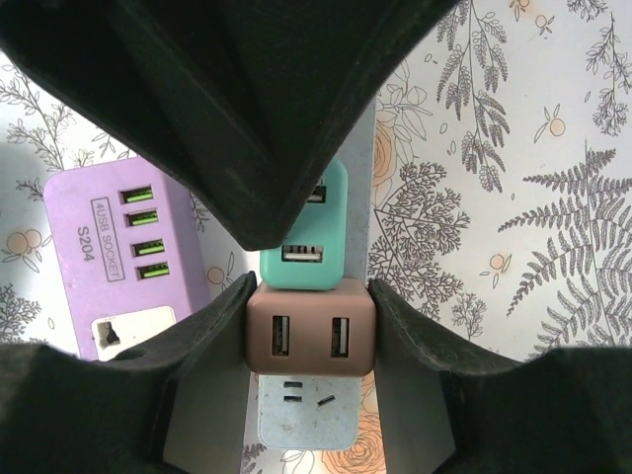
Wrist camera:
Does the purple multi-socket fall inside the right half of the frame?
no
If the column index for the purple multi-socket were accidentally copied from the mauve-brown plug, would it be too small or too large, with columns numbered left to right?
too large
